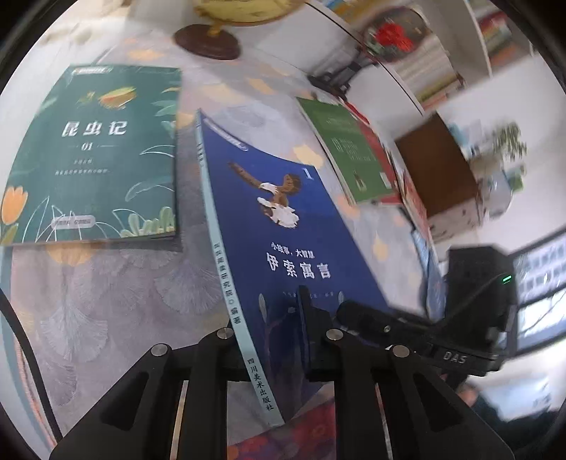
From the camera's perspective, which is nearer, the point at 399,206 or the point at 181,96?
the point at 181,96

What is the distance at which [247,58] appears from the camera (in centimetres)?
31.8

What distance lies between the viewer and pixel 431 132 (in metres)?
0.64

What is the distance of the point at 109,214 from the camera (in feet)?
0.39

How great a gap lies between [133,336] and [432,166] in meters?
0.94

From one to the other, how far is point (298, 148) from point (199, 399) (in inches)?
11.49

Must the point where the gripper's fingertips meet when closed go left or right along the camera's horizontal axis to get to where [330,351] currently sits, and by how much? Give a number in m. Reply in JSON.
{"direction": "right", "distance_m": 0.019}

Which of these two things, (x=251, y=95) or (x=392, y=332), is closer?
(x=392, y=332)

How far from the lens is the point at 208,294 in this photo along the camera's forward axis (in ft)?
0.50

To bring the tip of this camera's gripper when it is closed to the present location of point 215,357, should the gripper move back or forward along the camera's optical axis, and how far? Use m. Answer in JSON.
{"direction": "back", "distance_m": 0.066}

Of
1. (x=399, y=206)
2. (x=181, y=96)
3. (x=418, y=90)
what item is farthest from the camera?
(x=418, y=90)

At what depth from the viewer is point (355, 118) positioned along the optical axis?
0.46 metres

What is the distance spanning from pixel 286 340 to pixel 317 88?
0.55 metres

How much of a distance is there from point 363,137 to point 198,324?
1.438ft

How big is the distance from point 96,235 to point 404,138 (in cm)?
100.1

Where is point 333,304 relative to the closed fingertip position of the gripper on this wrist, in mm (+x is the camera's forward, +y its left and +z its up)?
(20, -39, -15)

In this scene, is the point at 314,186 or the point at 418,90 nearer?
the point at 314,186

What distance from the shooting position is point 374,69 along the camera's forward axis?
0.45 meters

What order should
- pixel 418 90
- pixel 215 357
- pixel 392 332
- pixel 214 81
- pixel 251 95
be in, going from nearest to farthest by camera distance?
pixel 215 357 → pixel 392 332 → pixel 214 81 → pixel 251 95 → pixel 418 90

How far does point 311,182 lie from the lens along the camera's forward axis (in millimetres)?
242

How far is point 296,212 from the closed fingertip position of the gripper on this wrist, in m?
0.08

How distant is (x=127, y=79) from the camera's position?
14.7 centimetres

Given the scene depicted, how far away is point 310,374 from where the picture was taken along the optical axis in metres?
0.07

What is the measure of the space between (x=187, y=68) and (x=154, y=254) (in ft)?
0.84

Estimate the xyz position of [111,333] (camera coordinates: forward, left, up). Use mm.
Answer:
(99, 110, -63)

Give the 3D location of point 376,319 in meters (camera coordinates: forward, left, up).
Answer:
(0.131, -0.065, -0.056)

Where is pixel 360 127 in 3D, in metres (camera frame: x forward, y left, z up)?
(0.434, -0.185, 0.252)
